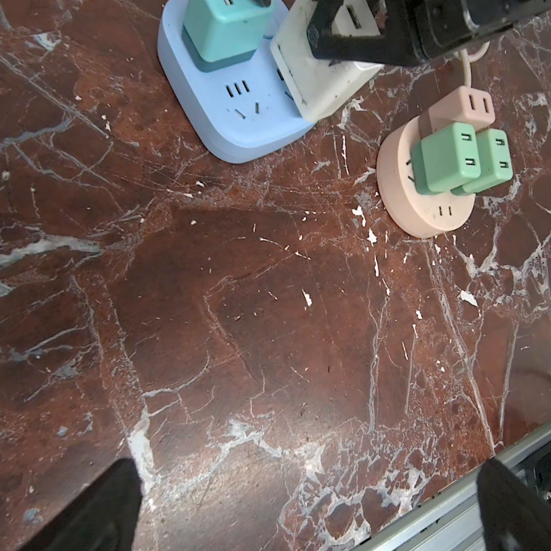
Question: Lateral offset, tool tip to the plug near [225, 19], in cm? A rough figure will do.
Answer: left 4

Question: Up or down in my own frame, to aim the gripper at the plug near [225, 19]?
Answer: up

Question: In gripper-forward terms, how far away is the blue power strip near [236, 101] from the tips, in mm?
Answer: 189

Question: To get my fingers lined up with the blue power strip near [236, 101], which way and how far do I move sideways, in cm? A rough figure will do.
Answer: left 5

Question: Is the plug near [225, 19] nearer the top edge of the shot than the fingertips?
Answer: yes

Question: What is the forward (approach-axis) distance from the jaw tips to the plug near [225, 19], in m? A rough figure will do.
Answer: 0.17

